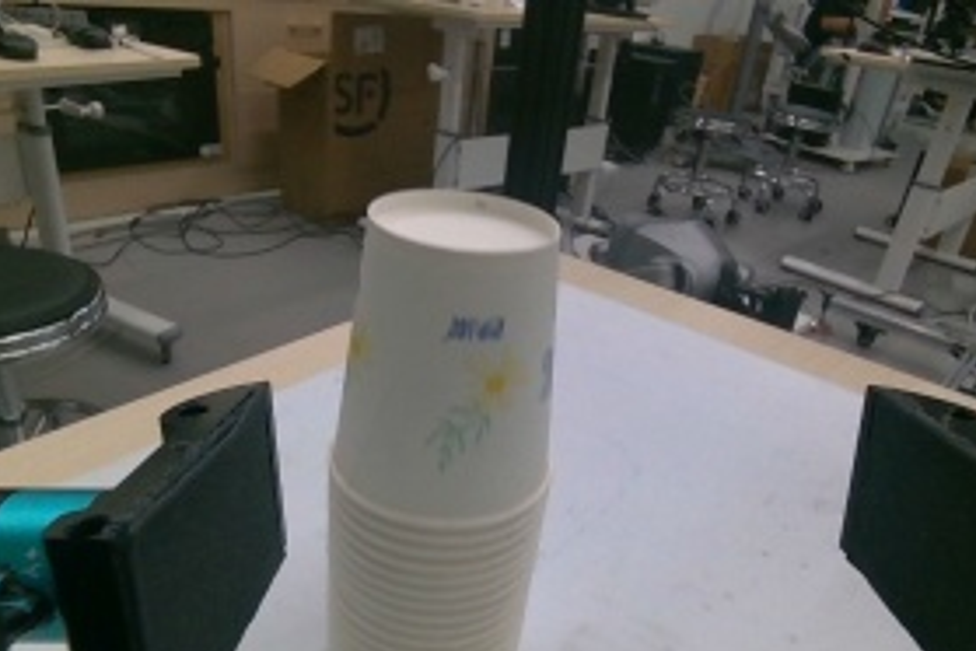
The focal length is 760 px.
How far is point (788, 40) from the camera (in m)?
4.136
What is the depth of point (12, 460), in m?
0.403
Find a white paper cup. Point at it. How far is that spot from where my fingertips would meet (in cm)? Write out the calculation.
Where the fingertips would meet: pixel (561, 469), depth: about 11.4 cm
White paper cup: pixel (449, 390), depth: about 20.3 cm
Ahead = object depth - fingertip depth = 20.3 - 11.4 = 8.9 cm
Right of the fingertips: about -2.2 cm
Down from the fingertips: about -1.5 cm
Total distance = sqrt(ahead^2 + right^2 + down^2) = sqrt(8.9^2 + (-2.2)^2 + (-1.5)^2) = 9.3 cm
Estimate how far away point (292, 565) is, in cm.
33.7
